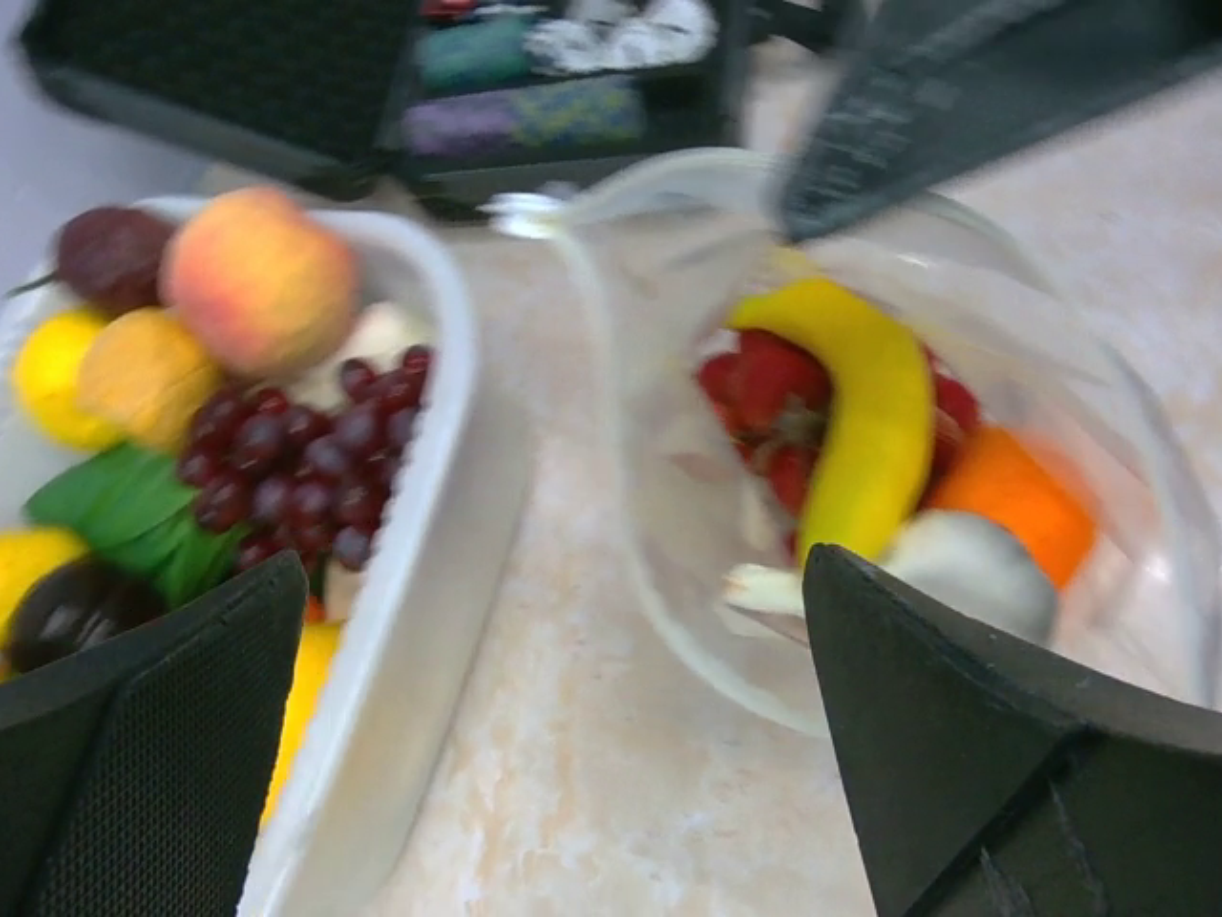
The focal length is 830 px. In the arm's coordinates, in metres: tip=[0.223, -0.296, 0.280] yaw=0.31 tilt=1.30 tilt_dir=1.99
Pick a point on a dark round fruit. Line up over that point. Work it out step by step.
Dark round fruit: pixel (222, 501)
Where the gripper would land: (767, 714)
Error right in the image ≈ -0.194 m
Error up in the image ≈ 0.079 m
Image right, in the arm's axes = (cos(yaw), sin(yaw)) = (cos(0.31), sin(0.31)) = (0.952, 0.305)
Image up, in the arm's axes = (-sin(yaw), cos(yaw)) = (-0.305, 0.952)
Move = error right × image right + error up × image up = -0.194 × (0.952, 0.305) + 0.079 × (-0.305, 0.952) = (-0.209, 0.016) m
Goal = tip + move = (0.223, -0.296) + (-0.209, 0.016) = (0.014, -0.280) m
Length of the move = √((-0.209)² + 0.016²) = 0.210 m
Already lined up (within 0.02 m)? 0.210 ≥ 0.02, so no
